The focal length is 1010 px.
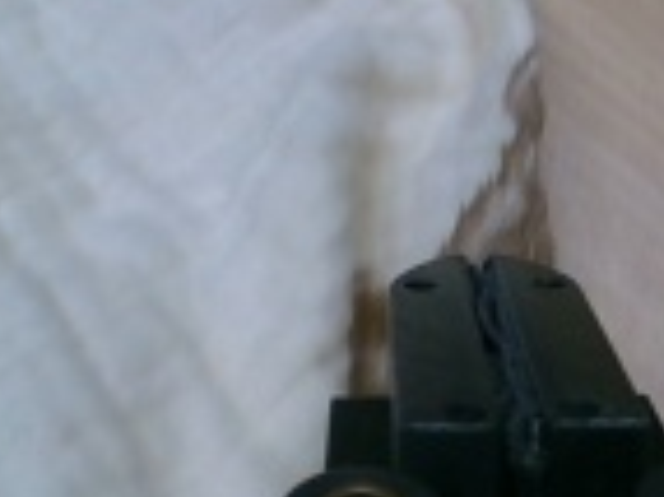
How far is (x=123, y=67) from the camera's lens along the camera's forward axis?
0.602 feet

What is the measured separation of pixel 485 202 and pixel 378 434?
7.3 centimetres

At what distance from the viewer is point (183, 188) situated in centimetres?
17.0

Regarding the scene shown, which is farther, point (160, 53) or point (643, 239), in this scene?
point (160, 53)

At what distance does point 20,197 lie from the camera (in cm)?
17.4

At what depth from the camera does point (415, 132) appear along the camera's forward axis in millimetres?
166

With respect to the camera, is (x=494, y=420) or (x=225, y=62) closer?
(x=494, y=420)

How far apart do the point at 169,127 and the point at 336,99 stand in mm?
29

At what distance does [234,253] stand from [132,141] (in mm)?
30

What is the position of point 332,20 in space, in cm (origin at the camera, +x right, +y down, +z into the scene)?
(0.0, -4.1, 18.2)

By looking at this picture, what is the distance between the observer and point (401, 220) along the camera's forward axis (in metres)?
0.158

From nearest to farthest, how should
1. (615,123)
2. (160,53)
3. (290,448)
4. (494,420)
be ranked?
(494,420) < (290,448) < (615,123) < (160,53)

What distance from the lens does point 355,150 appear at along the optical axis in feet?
0.548

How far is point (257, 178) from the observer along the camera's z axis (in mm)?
168

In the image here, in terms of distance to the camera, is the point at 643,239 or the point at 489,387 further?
the point at 643,239

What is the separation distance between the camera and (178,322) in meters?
0.159

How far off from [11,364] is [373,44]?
0.080m

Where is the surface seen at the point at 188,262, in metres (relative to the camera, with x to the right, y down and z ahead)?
(-0.023, 0.002, 0.163)

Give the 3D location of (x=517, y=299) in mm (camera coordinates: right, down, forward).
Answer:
(17, 5, 91)

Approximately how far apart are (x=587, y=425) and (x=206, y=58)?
12.6cm

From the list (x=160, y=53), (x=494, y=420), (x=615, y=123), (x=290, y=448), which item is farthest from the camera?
(x=160, y=53)

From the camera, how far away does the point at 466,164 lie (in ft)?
0.519
